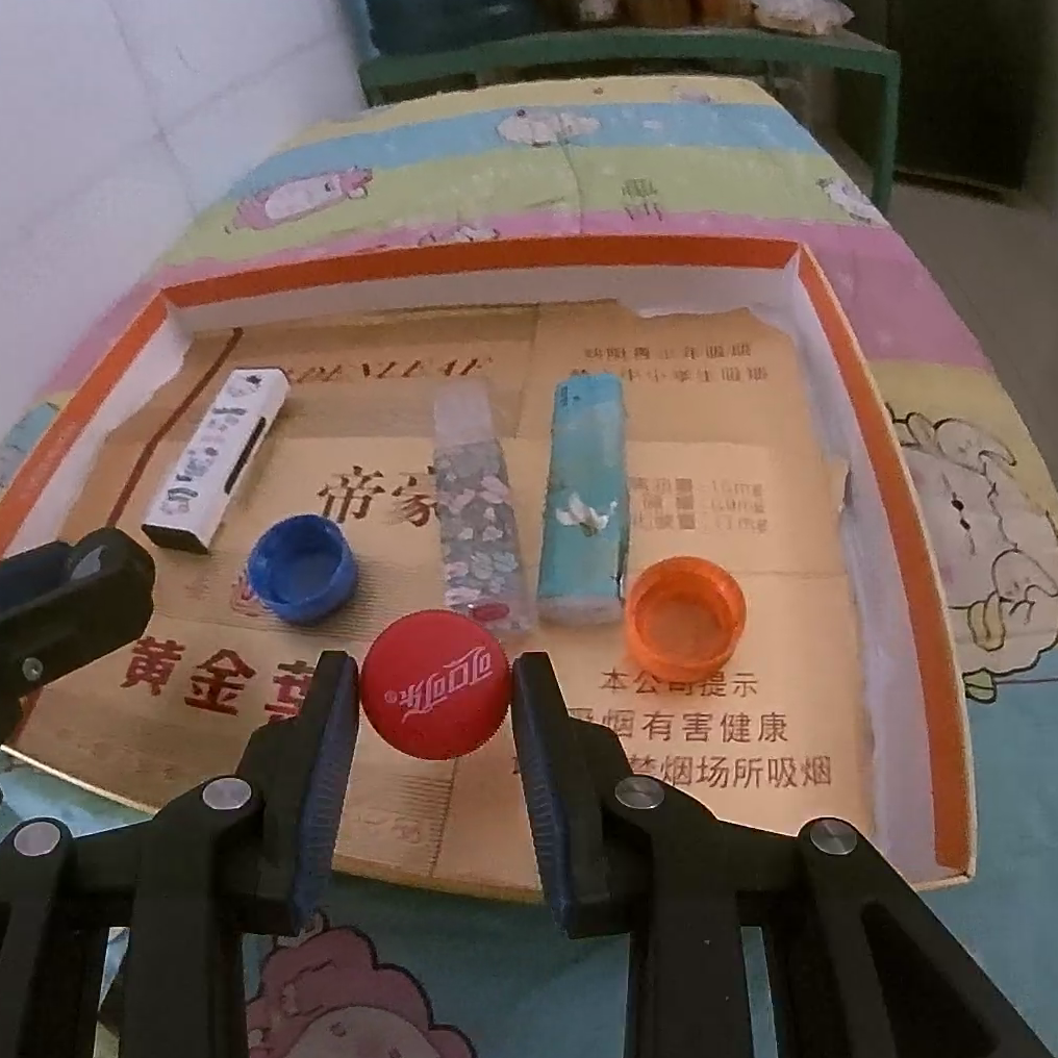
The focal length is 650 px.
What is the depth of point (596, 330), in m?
0.24
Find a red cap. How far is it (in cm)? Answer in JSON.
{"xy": [436, 697], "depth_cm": 11.3}
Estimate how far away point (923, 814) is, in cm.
9.5
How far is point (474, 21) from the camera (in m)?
0.73
